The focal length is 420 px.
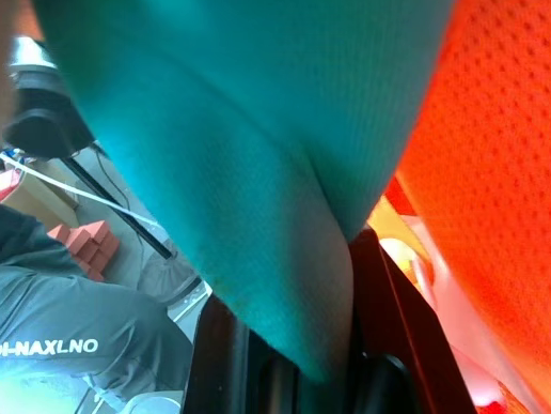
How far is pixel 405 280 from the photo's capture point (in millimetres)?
68

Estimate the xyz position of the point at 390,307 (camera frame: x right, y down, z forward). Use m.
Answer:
(0.017, 0.015, 0.063)

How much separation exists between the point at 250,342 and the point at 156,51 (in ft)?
0.136

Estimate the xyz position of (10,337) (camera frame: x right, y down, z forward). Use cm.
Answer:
(-37.6, 18.5, 59.3)

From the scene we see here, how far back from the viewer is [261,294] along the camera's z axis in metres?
0.057

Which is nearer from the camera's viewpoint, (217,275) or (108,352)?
(217,275)

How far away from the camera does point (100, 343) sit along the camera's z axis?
2.011ft

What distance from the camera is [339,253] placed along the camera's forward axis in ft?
0.204

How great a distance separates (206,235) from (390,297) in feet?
0.097

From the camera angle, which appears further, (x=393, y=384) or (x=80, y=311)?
(x=80, y=311)

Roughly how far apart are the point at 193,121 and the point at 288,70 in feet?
0.048

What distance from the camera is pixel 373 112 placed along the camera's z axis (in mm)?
61

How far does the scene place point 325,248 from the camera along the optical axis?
6.0 cm

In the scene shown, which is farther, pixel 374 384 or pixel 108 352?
pixel 108 352

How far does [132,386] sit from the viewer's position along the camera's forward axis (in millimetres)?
630

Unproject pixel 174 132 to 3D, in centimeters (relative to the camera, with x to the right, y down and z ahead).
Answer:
(-1.3, -1.0, 5.5)

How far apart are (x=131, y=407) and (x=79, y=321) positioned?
34.4 centimetres

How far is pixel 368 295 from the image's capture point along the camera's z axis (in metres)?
0.064

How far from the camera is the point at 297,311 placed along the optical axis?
58mm

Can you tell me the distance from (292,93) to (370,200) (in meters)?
0.022
